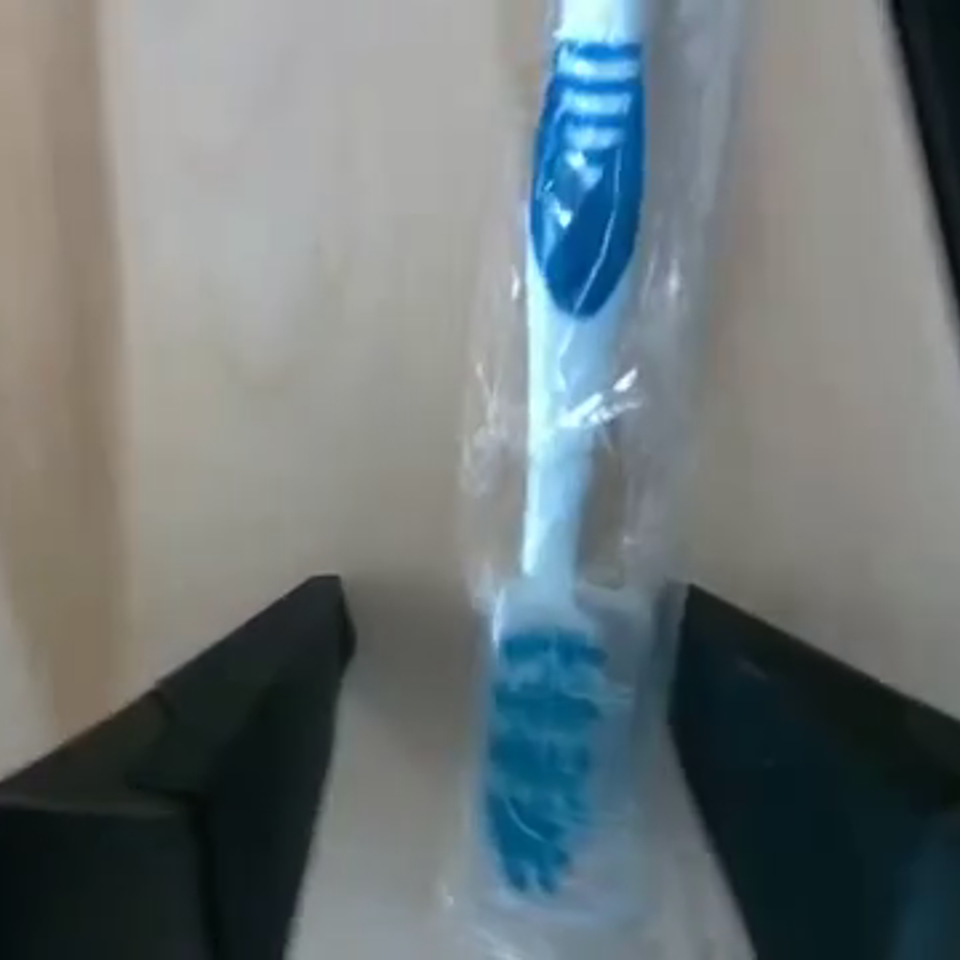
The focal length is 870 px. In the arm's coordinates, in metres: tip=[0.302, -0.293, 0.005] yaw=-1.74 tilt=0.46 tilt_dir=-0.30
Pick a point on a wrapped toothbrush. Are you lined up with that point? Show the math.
Wrapped toothbrush: pixel (566, 457)
Where the gripper would land: (496, 638)
Error right in the image ≈ 0.006 m
Error up in the image ≈ 0.021 m
Image right, in the arm's axes = (cos(yaw), sin(yaw)) = (cos(-1.74), sin(-1.74)) = (-0.168, -0.986)
Image up, in the arm's axes = (-sin(yaw), cos(yaw)) = (0.986, -0.168)
Move = error right * image right + error up * image up = 0.006 * (-0.168, -0.986) + 0.021 * (0.986, -0.168) = (0.020, -0.009) m
New position = tip + move = (0.302, -0.293) + (0.020, -0.009) = (0.322, -0.302) m
Distance to move = sqrt(0.020^2 + (-0.009)^2) = 0.022 m
Lined up (within 0.02 m)? 0.022 >= 0.02, so no
